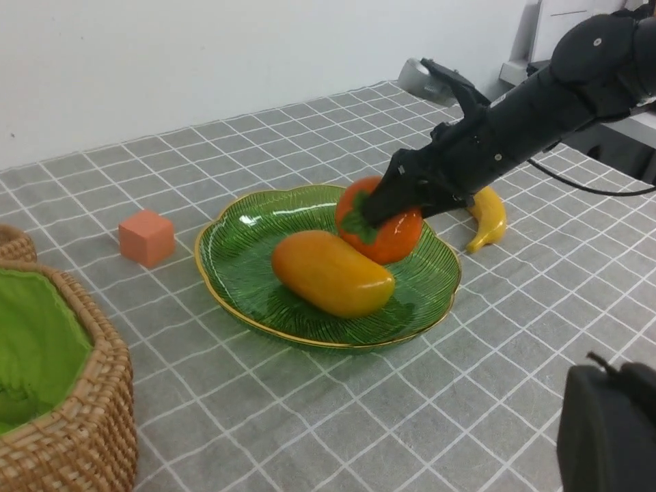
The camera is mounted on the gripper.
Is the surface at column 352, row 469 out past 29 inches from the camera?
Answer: no
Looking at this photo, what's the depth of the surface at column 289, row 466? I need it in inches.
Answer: 18.0 inches
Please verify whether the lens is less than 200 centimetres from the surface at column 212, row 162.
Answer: yes
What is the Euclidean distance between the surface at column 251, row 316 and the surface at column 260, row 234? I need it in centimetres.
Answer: 11.8 centimetres
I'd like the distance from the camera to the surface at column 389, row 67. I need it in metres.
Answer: 1.145 metres
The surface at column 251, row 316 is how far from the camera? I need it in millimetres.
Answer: 586 millimetres
